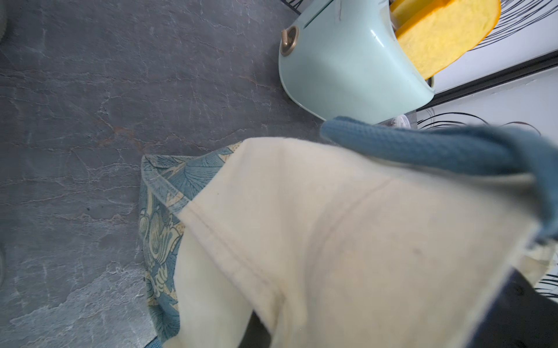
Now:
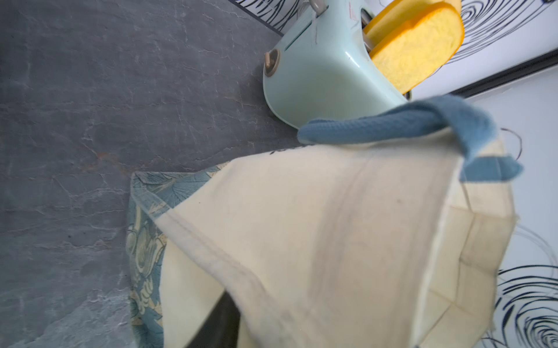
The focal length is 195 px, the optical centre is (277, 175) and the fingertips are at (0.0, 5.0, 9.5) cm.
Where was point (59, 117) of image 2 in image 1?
[75, 88]
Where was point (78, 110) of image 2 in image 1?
[94, 82]
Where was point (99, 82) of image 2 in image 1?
[114, 53]
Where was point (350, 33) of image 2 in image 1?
[377, 9]
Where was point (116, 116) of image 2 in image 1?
[132, 90]
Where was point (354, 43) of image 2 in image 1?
[380, 20]
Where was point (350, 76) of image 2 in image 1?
[373, 58]
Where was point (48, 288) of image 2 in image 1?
[69, 257]
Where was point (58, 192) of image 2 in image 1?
[77, 164]
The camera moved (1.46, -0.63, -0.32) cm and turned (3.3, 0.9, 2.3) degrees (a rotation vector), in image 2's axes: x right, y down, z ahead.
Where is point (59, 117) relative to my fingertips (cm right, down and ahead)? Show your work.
Match in image 1: (75, 88)
Lens distortion: small
Corrected for the turn = (75, 88) rotated by (-3.3, -0.9, -2.3) degrees = (70, 108)
Disparity in x = 70 - 59 = 11 px
Pixels from centre = 70 - 277 = -207 px
Depth = (focal length * move right - pixels from centre * move ahead) / disparity = (195 * 1.46 - (-207) * (-0.32)) / 11 = (284.7 - 66.24) / 11 = 218.46 / 11 = 19.9 cm
Right of the camera: about -22.2 cm
Down from the camera: about -5.7 cm
Offset = (right, down, depth) - fingertips = (-22.2, -5.7, 19.9) - (0.0, 5.0, 9.5) = (-22.2, -10.7, 10.4) cm
Between the fingers? no
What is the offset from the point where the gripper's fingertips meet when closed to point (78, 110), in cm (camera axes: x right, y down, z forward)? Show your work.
Match in image 1: (94, 82)
Lens distortion: small
Corrected for the turn = (94, 82) rotated by (-3.3, -0.9, -2.3) degrees = (89, 101)
Disparity in x = 89 - 78 = 11 px
Pixels from centre = 89 - 277 = -188 px
Depth = (focal length * move right - pixels from centre * move ahead) / disparity = (195 * 1.46 - (-188) * (-0.32)) / 11 = (284.7 - 60.16) / 11 = 224.54 / 11 = 20.4 cm
Right of the camera: about -20.8 cm
Down from the camera: about -6.4 cm
Offset = (right, down, depth) - fingertips = (-20.8, -6.4, 20.4) - (0.0, 5.0, 9.5) = (-20.8, -11.4, 10.9) cm
Between the fingers? no
